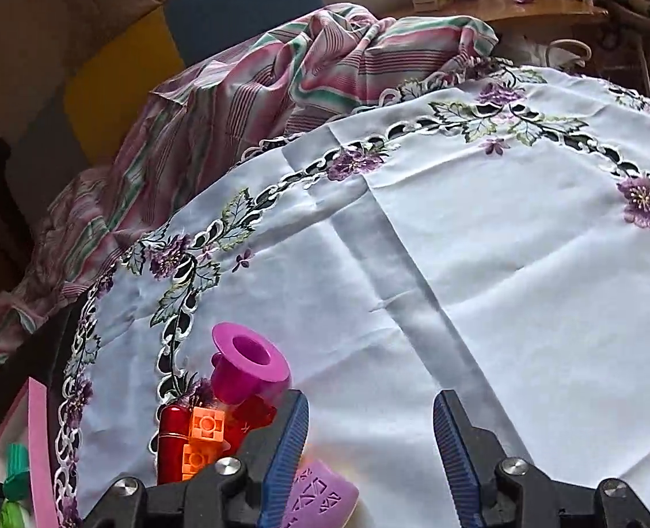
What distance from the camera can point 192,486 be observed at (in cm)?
6.5

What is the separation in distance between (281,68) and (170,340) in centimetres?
44.2

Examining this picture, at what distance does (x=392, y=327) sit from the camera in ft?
0.73

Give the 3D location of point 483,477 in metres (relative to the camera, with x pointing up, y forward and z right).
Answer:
(-0.050, 0.066, 0.036)

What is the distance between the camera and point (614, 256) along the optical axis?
0.18m

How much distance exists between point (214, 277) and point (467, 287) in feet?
0.76

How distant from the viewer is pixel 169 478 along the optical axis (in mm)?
187

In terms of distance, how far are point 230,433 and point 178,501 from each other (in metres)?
0.14

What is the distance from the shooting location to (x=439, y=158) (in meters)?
0.32

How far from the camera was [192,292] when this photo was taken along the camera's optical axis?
335 millimetres

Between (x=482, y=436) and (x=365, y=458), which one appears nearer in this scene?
(x=482, y=436)

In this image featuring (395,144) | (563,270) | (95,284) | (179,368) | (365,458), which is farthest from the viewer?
(95,284)

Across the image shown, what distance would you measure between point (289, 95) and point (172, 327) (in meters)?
0.36

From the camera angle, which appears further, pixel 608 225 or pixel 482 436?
pixel 608 225

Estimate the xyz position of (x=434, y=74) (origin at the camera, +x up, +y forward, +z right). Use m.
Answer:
(0.258, 0.409, 0.137)

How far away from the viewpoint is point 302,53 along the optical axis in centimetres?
50.9

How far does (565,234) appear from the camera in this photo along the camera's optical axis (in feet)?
0.70

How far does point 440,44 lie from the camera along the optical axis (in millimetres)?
407

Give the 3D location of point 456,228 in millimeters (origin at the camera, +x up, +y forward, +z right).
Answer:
(29, 256, 99)

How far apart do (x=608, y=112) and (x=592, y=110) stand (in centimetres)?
2.1

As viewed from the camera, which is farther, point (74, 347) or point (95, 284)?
point (95, 284)

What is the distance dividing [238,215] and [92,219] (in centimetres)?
46.9

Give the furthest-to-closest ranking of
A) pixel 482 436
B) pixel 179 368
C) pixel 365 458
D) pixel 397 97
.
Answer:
pixel 397 97 > pixel 179 368 > pixel 365 458 > pixel 482 436
